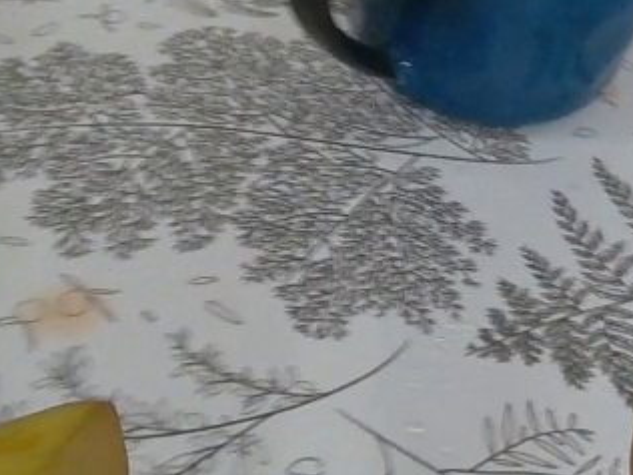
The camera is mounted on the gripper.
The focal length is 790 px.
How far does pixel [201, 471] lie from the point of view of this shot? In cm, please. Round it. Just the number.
16
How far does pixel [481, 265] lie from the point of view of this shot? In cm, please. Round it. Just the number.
19
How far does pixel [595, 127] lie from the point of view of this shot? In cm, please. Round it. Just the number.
22
